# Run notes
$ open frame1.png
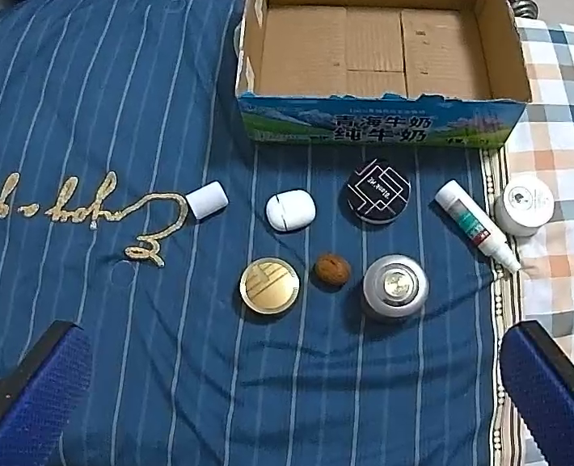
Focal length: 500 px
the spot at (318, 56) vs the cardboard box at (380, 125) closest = The cardboard box at (380, 125).
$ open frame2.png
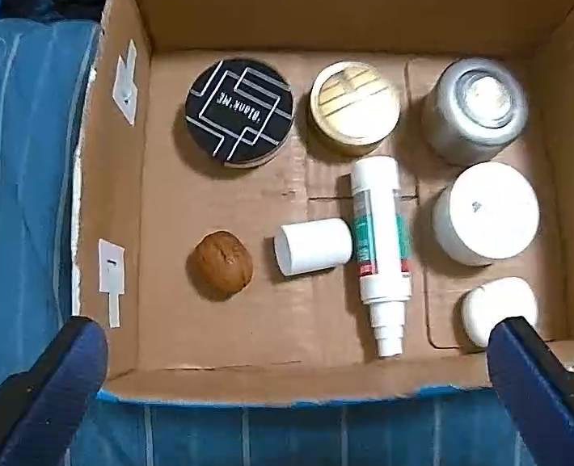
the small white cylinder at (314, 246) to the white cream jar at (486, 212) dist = 11.5 cm.
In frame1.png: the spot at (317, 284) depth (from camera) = 54.9 cm.
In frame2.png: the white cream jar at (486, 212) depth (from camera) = 30.7 cm.
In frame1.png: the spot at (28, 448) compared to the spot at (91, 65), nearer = The spot at (28, 448).
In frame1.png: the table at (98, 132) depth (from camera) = 62.2 cm.
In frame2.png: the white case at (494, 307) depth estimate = 31.4 cm.
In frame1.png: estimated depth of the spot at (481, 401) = 48.9 cm.
